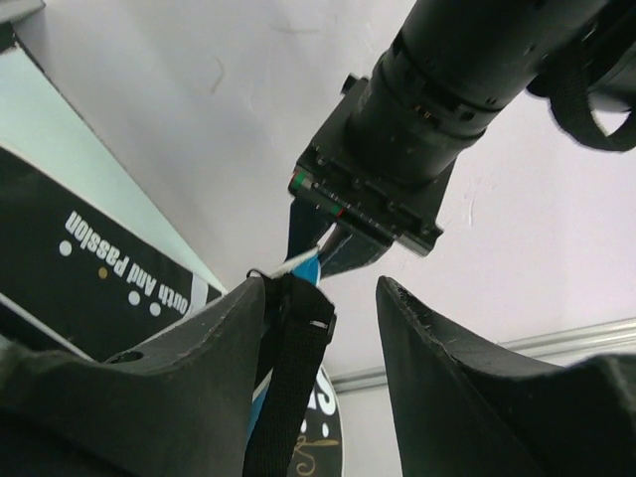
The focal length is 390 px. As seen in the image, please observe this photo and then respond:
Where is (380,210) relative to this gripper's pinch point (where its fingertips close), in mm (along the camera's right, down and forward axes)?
(30, -33, 48)

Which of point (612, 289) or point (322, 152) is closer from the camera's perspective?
point (322, 152)

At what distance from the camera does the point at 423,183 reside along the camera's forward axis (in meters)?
0.20

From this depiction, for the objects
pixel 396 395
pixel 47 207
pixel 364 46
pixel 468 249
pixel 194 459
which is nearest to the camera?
pixel 194 459

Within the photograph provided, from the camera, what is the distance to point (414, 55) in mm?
150

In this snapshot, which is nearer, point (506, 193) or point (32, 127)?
point (32, 127)

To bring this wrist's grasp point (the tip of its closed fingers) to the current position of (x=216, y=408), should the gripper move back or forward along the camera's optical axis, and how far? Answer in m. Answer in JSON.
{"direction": "back", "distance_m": 0.066}

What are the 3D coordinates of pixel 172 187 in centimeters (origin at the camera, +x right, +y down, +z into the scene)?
(-18.8, -6.8, 48.4)

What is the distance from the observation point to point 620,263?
55.8 cm

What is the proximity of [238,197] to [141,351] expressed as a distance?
42.9 centimetres

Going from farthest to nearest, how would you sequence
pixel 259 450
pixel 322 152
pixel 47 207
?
pixel 47 207 → pixel 322 152 → pixel 259 450

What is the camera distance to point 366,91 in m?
0.18

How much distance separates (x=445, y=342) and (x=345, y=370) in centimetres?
71.7

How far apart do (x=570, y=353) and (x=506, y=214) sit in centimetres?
33.2

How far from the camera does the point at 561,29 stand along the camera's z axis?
0.13 m

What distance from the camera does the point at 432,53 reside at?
145 millimetres

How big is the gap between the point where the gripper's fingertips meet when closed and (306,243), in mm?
75

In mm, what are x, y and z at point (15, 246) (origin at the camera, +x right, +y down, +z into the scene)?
(-202, 4, 253)

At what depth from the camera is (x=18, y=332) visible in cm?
24.9

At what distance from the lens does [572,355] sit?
0.66 m

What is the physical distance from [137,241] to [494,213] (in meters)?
0.43

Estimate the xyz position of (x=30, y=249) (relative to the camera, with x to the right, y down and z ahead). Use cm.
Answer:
(-20.0, 0.6, 26.3)

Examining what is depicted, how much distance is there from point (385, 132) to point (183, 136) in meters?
0.33

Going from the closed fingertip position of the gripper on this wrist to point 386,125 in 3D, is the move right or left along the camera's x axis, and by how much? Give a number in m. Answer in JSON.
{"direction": "right", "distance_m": 0.030}

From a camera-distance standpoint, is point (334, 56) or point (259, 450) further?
point (334, 56)

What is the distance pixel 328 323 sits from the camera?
165mm

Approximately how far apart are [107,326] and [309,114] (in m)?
0.28
